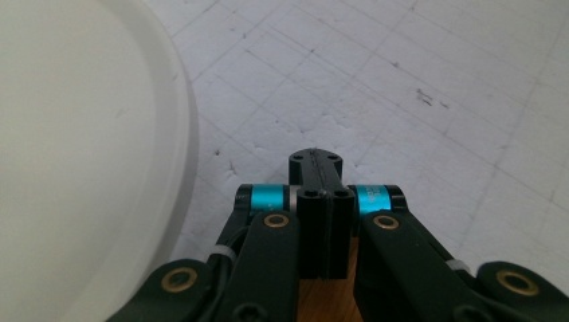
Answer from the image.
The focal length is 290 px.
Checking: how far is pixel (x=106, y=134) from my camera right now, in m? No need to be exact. 0.10 metres
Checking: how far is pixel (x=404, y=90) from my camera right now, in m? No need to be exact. 0.13 metres
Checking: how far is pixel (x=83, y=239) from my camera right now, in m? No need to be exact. 0.09 metres
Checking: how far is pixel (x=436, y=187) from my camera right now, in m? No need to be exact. 0.12 metres
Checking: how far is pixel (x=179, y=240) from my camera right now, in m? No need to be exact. 0.10 metres
